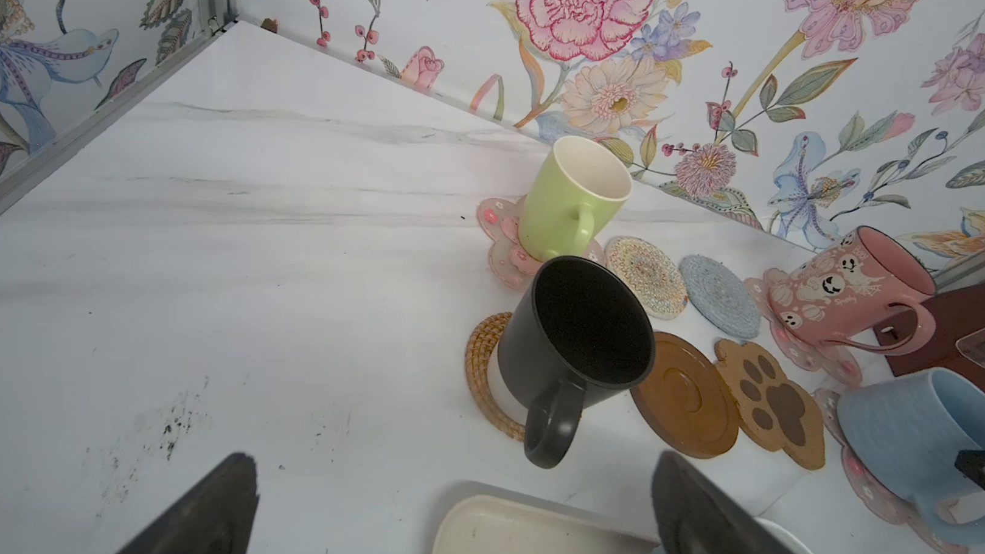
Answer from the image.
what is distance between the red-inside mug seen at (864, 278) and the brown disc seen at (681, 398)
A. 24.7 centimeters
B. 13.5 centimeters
A. 24.7 centimeters
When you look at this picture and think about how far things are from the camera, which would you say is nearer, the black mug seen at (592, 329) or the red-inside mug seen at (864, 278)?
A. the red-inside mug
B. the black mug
B. the black mug
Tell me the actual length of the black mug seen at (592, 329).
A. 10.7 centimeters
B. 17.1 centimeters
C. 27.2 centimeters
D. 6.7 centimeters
A. 10.7 centimeters
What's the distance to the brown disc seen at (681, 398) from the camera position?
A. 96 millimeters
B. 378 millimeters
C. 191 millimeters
B. 378 millimeters
